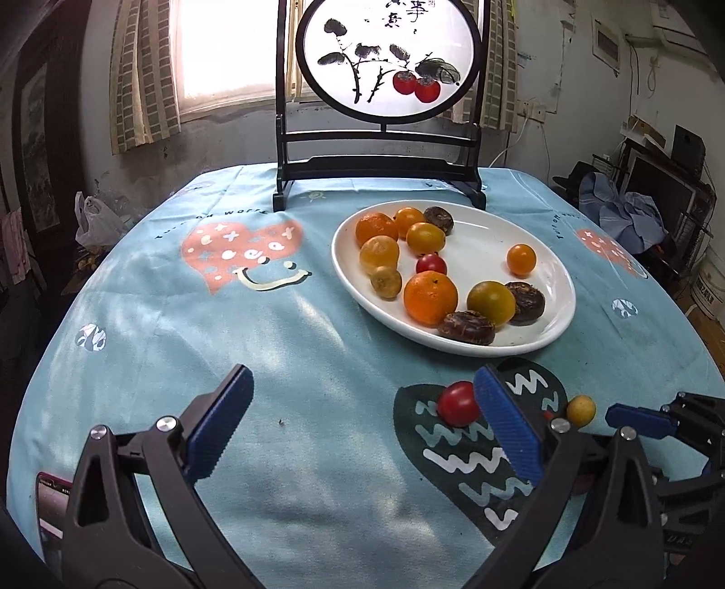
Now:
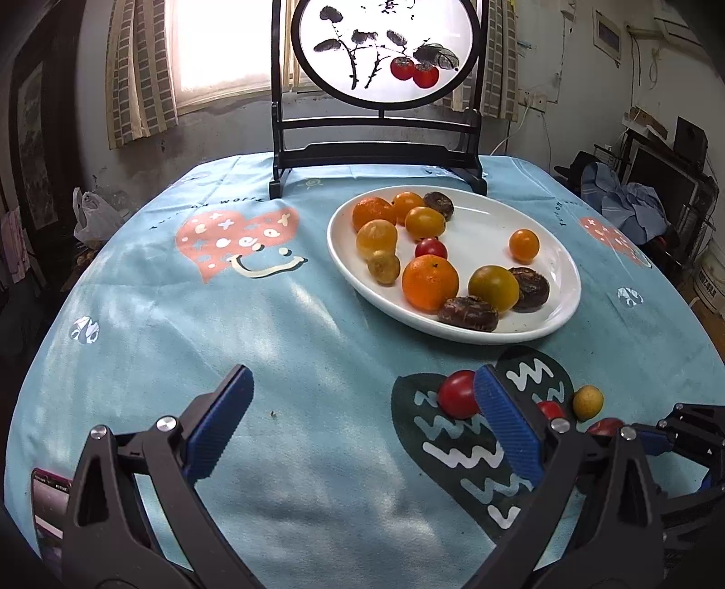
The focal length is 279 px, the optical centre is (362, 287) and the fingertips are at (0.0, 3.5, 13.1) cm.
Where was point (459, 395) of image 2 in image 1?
[457, 404]
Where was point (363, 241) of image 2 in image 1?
[366, 257]
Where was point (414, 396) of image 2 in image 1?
[415, 405]
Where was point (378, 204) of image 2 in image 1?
[380, 220]
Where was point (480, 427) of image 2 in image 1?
[477, 434]
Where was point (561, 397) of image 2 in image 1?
[555, 406]
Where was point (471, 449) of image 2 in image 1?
[468, 455]
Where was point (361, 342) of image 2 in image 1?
[365, 354]
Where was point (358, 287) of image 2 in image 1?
[361, 301]
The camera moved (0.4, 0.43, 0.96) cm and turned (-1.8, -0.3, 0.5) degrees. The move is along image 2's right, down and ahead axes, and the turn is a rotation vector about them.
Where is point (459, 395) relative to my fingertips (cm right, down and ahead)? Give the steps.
Same point in image 1: (457, 404)
Lens distortion: too large to triangulate
Depth by eye ≈ 14.5 cm
Right of the camera ≈ 5.5 cm
Down from the camera ≈ 6.2 cm
From the fingertips = (right, down, depth) - fingertips = (5.5, 6.2, 14.5) - (0.0, 3.5, 13.1) = (5.5, 2.7, 1.4) cm
Between the fingers? no
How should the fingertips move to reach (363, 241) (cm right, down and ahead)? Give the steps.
Same point in image 1: (366, 257)
Lens distortion: small
Without the rotation = (366, 257) rotated by (1.8, 0.3, -0.5) degrees = (367, 248)
Shift in y = 248 - 241 = 7 px, too small to triangulate
Depth by eye ≈ 24.2 cm
Right of the camera = (x - centre x) × depth / focal length = (363 - 362) × 24.2 / 279 = 0.1 cm
Down from the camera = (y - centre y) × depth / focal length = (241 - 287) × 24.2 / 279 = -4.0 cm
From the fingertips = (right, down, depth) - fingertips = (0.1, -4.0, 24.2) - (0.0, 3.5, 13.1) = (0.1, -7.5, 11.1) cm
Between the fingers? no
